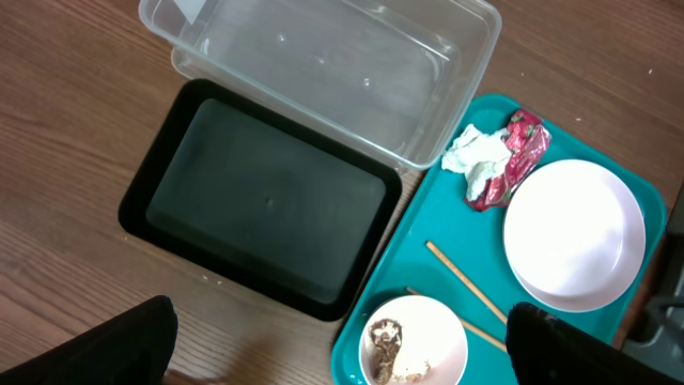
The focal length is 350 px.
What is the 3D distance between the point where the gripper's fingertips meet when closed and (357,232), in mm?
327

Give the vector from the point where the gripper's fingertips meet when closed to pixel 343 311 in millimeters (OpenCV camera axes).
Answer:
(2, 104, 311)

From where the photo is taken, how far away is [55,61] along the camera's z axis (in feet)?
1.33

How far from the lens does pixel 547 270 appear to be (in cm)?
43.4

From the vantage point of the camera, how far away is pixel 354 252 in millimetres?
420

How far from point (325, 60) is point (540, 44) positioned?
28.9 centimetres

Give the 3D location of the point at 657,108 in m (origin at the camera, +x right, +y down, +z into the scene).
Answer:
(0.430, -0.117, 0.469)

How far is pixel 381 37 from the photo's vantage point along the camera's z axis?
43.8 centimetres

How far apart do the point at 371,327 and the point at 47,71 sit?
0.48 m

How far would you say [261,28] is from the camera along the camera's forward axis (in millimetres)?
426

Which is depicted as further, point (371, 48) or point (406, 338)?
point (371, 48)

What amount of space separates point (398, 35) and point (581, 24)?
258mm

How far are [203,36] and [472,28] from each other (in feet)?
1.02

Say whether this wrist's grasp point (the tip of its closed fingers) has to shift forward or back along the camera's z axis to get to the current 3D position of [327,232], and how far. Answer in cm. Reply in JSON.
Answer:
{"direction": "forward", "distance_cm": 32.3}

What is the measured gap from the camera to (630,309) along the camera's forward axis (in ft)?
1.47

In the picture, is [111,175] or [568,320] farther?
[568,320]

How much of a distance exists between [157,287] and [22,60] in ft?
1.01

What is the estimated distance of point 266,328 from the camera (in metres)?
0.41

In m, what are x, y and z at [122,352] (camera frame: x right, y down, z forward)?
(-0.047, 0.034, 0.073)

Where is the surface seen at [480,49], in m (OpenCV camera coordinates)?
(0.142, -0.149, 0.356)

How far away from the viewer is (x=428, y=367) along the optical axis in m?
0.41

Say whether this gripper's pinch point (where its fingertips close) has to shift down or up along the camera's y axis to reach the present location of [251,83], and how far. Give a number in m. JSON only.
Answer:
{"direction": "up", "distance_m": 0.137}

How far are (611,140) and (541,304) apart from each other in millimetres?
239

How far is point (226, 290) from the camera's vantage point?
40.5 centimetres
